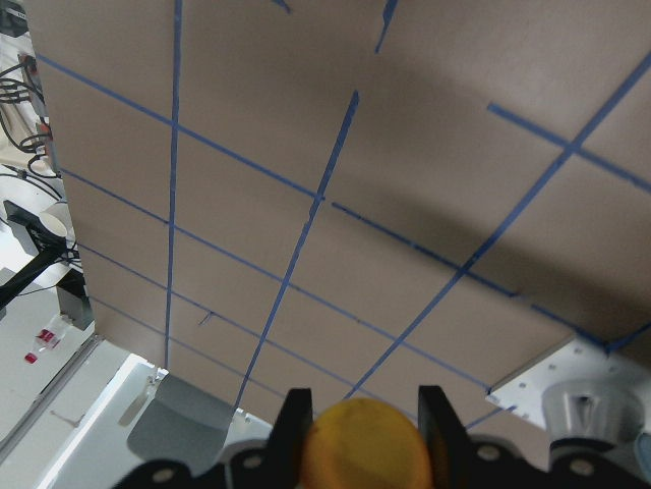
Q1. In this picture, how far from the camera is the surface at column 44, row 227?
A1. That's 1199 mm.

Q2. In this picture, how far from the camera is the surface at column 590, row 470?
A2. That's 101 mm.

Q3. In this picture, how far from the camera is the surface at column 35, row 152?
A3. That's 955 mm.

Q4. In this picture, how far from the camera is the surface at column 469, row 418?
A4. That's 983 mm.

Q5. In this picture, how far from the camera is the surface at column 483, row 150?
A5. That's 552 mm.

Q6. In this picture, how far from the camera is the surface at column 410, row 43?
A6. That's 497 mm.

